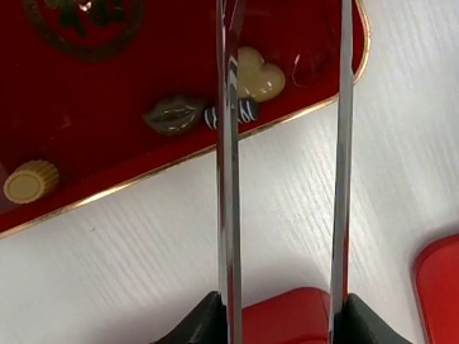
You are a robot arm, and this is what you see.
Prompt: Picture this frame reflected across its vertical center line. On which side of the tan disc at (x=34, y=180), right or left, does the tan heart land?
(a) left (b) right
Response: (a) left

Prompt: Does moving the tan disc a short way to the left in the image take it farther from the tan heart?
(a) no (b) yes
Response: (b) yes

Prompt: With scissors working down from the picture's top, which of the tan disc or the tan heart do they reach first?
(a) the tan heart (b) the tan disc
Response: (a) the tan heart

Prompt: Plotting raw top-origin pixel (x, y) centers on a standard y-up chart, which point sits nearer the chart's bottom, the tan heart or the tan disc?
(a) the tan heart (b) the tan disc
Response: (a) the tan heart

